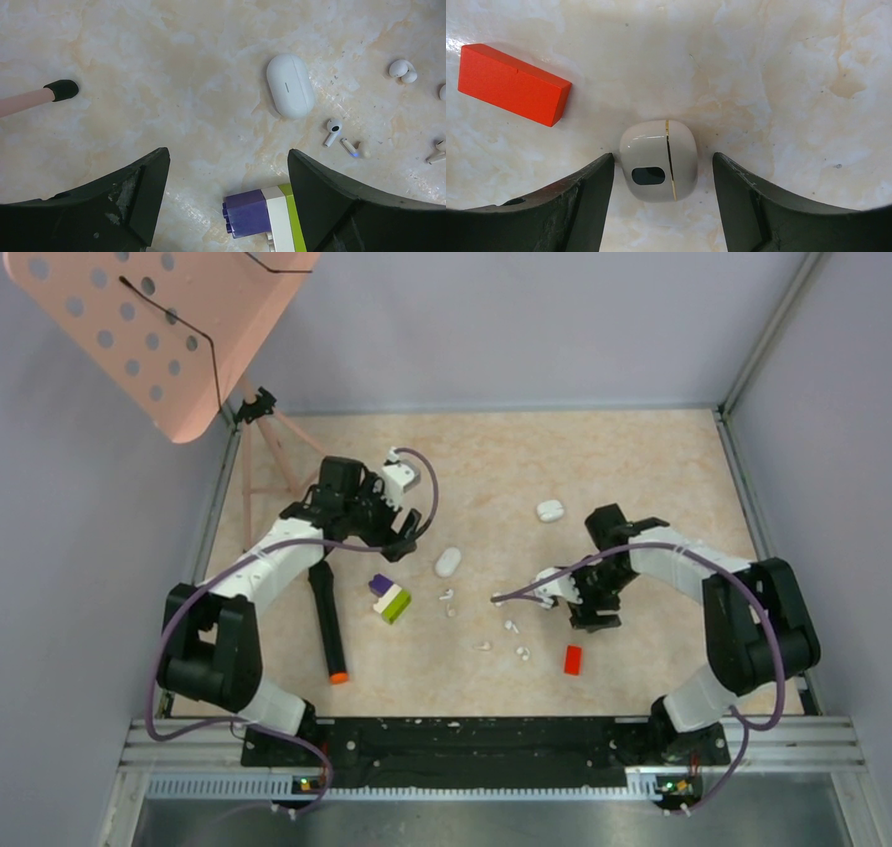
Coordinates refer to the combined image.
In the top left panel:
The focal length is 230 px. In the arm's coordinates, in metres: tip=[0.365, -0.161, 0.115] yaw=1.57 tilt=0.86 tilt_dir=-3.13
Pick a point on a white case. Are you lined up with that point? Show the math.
White case: at (290, 86)
Where the gripper would land, going straight down: (228, 143)
Gap right in the picture ≈ 0.061 m
Gap up in the picture ≈ 0.058 m
Picture right, in the arm's axes = (cos(yaw), sin(yaw)) = (cos(1.57), sin(1.57)) = (0.001, 1.000)
Picture up, in the arm's axes = (-sin(yaw), cos(yaw)) = (-1.000, 0.001)
Move = gap right × picture right + gap up × picture up = 0.061 × (0.001, 1.000) + 0.058 × (-1.000, 0.001) = (-0.058, 0.061) m
Goal = tip + move = (0.365, -0.161) + (-0.058, 0.061) = (0.307, -0.100) m
Distance to move = √((-0.058)² + 0.061²) = 0.084 m
Lined up (within 0.02 m)? 0.084 ≥ 0.02, so no
